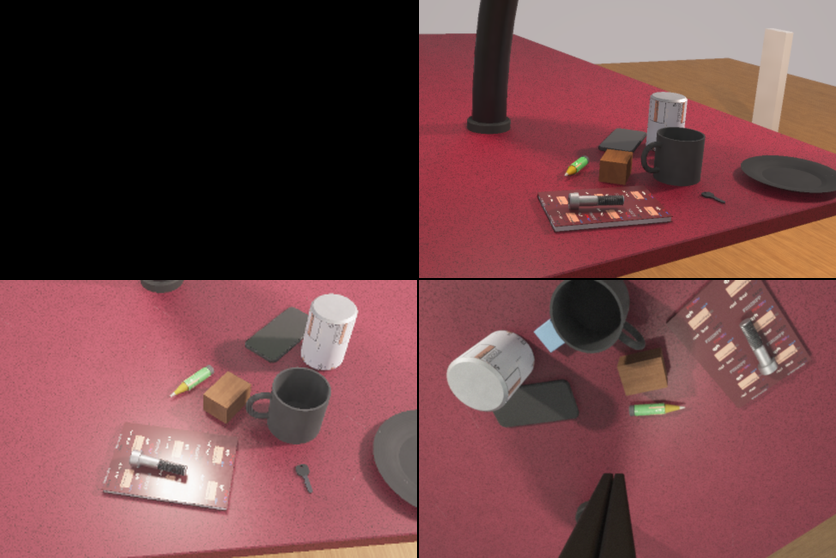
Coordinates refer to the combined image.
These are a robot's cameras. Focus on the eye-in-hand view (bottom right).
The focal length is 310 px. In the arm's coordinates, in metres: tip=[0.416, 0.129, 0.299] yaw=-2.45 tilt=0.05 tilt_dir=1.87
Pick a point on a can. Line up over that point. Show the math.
Can: at (491, 371)
Spot straight below the gripper: (645, 304)
Error right in the image ≈ -0.180 m
Error up in the image ≈ -0.054 m
Image right, in the arm's axes = (cos(yaw), sin(yaw)) = (cos(-2.45), sin(-2.45)) = (-0.770, -0.638)
Image up, in the arm's axes = (-sin(yaw), cos(yaw)) = (0.638, -0.770)
Move = error right · image right + error up · image up = -0.180 · (-0.770, -0.638) + (-0.054) · (0.638, -0.770) = (0.104, 0.156) m
New position = tip + move = (0.416, 0.129) + (0.104, 0.156) = (0.520, 0.285) m
Length of the move = √(0.104² + 0.156²) = 0.187 m
Lined up before the move (within 0.02 m)? 0.187 ≥ 0.02, so no
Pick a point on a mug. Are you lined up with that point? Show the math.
Mug: at (593, 315)
Spot straight below the gripper: (645, 304)
Error right in the image ≈ -0.072 m
Error up in the image ≈ -0.015 m
Image right, in the arm's axes = (cos(yaw), sin(yaw)) = (cos(-2.45), sin(-2.45)) = (-0.770, -0.638)
Image up, in the arm's axes = (-sin(yaw), cos(yaw)) = (0.638, -0.770)
Move = error right · image right + error up · image up = -0.072 · (-0.770, -0.638) + (-0.015) · (0.638, -0.770) = (0.046, 0.057) m
New position = tip + move = (0.416, 0.129) + (0.046, 0.057) = (0.462, 0.186) m
Length of the move = √(0.046² + 0.057²) = 0.073 m
Lined up (within 0.02 m)? 0.073 ≥ 0.02, so no
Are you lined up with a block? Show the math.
Block: at (643, 372)
Spot straight below the gripper: (645, 304)
Error right in the image ≈ -0.001 m
Error up in the image ≈ -0.081 m
Image right, in the arm's axes = (cos(yaw), sin(yaw)) = (cos(-2.45), sin(-2.45)) = (-0.770, -0.638)
Image up, in the arm's axes = (-sin(yaw), cos(yaw)) = (0.638, -0.770)
Move = error right · image right + error up · image up = -0.001 · (-0.770, -0.638) + (-0.081) · (0.638, -0.770) = (-0.051, 0.063) m
New position = tip + move = (0.416, 0.129) + (-0.051, 0.063) = (0.365, 0.192) m
Length of the move = √((-0.051)² + 0.063²) = 0.081 m
Lined up (within 0.02 m)? 0.081 ≥ 0.02, so no
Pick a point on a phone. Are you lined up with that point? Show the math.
Phone: at (539, 404)
Spot straight below the gripper: (645, 304)
Error right in the image ≈ -0.175 m
Error up in the image ≈ -0.155 m
Image right, in the arm's axes = (cos(yaw), sin(yaw)) = (cos(-2.45), sin(-2.45)) = (-0.770, -0.638)
Image up, in the arm's axes = (-sin(yaw), cos(yaw)) = (0.638, -0.770)
Move = error right · image right + error up · image up = -0.175 · (-0.770, -0.638) + (-0.155) · (0.638, -0.770) = (0.036, 0.231) m
New position = tip + move = (0.416, 0.129) + (0.036, 0.231) = (0.452, 0.360) m
Length of the move = √(0.036² + 0.231²) = 0.234 m
Lined up (within 0.02 m)? 0.234 ≥ 0.02, so no
